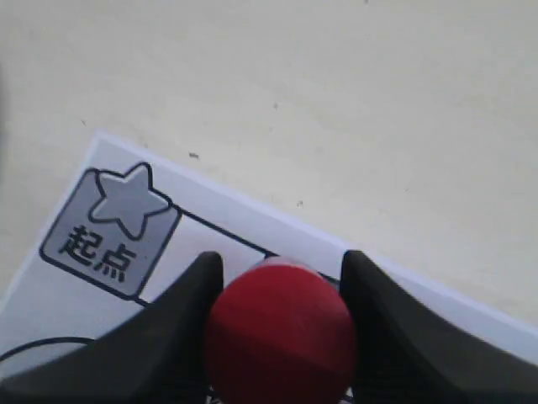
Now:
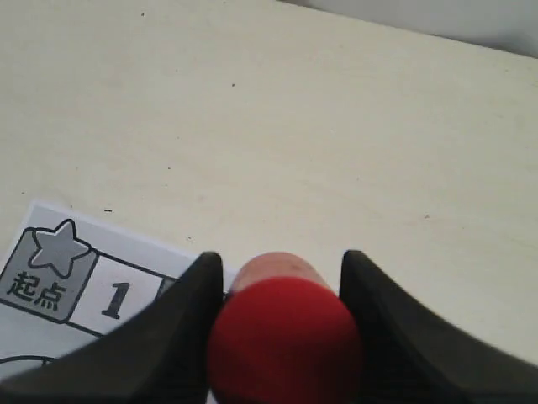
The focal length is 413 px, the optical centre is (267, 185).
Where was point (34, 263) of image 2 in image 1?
[95, 215]
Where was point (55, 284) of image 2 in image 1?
[122, 246]
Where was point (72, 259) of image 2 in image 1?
[146, 216]
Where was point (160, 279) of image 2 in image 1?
[261, 255]
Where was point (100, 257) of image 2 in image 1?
[183, 217]
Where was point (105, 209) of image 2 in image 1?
[190, 155]
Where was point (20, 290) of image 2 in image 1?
[76, 250]
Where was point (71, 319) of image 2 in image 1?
[142, 295]
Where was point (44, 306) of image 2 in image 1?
[107, 274]
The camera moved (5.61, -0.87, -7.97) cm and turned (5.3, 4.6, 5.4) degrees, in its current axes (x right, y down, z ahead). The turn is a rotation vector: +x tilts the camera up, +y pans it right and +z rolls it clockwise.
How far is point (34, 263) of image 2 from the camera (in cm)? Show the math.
Match in image 1: (95, 215)
Lens distortion: small
Without the rotation = (95, 215) rotated by (-5.3, -4.6, -5.4) degrees = (58, 274)
Shift in x = 58 - 34 = 24 px
Pixels from centre = 58 - 267 = -209 px
Depth = (focal length * move right - pixels from centre * move ahead) / shift = (413 * 5.61 - (-209) * (-7.97)) / 24 = (2316.93 - 1665.73) / 24 = 651.2 / 24 = 27.1 cm
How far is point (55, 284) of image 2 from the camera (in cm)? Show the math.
Match in image 1: (122, 246)
Lens distortion: small
Without the rotation = (122, 246) rotated by (-5.3, -4.6, -5.4) degrees = (89, 304)
Shift in x = 89 - 55 = 34 px
Pixels from centre = 89 - 267 = -178 px
Depth = (focal length * move right - pixels from centre * move ahead) / shift = (413 * 5.61 - (-178) * (-7.97)) / 34 = (2316.93 - 1418.66) / 34 = 898.27 / 34 = 26.4 cm
